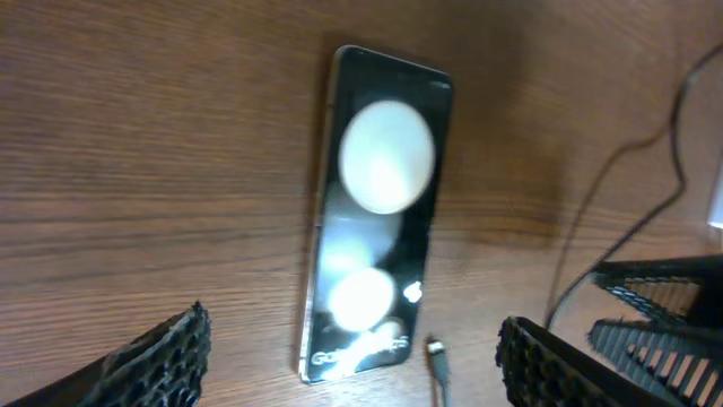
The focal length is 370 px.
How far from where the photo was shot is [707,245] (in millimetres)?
478

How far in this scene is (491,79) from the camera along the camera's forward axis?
228 millimetres

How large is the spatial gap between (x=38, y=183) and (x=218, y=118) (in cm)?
6.4

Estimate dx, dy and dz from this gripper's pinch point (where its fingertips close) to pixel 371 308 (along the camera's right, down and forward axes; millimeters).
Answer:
(6, 23, 106)

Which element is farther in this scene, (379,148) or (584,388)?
(379,148)

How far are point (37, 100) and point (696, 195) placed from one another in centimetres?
59.6

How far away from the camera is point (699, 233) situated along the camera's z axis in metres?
0.456

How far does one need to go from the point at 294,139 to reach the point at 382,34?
0.229 feet

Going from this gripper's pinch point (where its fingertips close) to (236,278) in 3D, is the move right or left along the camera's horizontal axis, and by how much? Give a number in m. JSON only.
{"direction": "left", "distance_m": 0.055}

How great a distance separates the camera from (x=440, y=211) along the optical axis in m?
0.221

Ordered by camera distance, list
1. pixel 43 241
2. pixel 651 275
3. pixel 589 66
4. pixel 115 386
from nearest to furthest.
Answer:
pixel 115 386 < pixel 43 241 < pixel 651 275 < pixel 589 66

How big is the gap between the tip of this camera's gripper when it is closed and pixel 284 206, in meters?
0.088

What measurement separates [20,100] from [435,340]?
0.761 feet

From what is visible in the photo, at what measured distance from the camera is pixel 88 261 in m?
0.134

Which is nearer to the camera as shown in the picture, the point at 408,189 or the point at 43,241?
the point at 43,241

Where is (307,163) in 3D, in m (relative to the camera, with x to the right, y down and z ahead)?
(-0.025, -0.019, 0.172)

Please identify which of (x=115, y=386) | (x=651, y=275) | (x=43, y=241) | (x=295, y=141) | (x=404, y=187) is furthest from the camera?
(x=651, y=275)

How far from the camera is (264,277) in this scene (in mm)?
170

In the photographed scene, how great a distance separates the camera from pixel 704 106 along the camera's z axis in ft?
1.338

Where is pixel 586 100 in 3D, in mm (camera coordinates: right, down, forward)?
(177, -82, 287)

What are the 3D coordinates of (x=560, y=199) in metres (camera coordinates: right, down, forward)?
(0.156, -0.004, 0.287)

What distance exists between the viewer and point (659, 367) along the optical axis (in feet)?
0.589

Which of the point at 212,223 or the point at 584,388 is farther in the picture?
the point at 212,223

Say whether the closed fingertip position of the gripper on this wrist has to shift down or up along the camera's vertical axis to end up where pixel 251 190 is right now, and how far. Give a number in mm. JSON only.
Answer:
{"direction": "up", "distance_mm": 40}

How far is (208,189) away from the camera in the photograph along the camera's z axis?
0.152 m

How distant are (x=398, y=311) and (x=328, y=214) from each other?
0.251ft

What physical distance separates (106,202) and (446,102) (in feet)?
0.550
